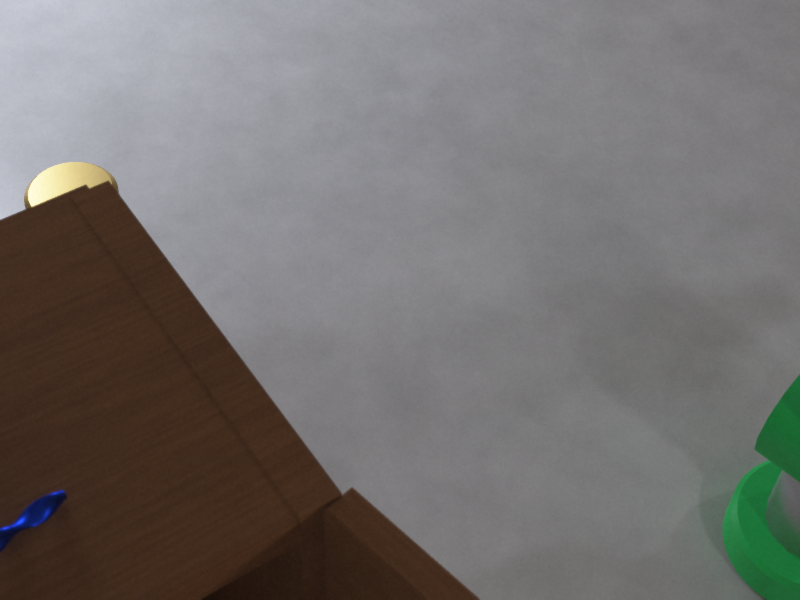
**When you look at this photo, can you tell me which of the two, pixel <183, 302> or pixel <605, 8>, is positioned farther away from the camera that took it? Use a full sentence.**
Comparing pixel <183, 302> with pixel <605, 8>, the object at greater depth is pixel <605, 8>.

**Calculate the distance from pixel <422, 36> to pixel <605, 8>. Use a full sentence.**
In the real scene, pixel <422, 36> and pixel <605, 8> are separated by 20.4 cm, point to point.

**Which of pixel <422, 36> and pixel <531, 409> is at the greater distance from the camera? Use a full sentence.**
When pixel <422, 36> and pixel <531, 409> are compared by camera distance, the farther is pixel <422, 36>.

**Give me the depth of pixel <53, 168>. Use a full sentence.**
The z-distance from the camera to pixel <53, 168> is 103.8 cm.

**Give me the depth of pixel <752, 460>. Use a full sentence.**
Relative to the camera, pixel <752, 460> sits at a depth of 100.9 cm.

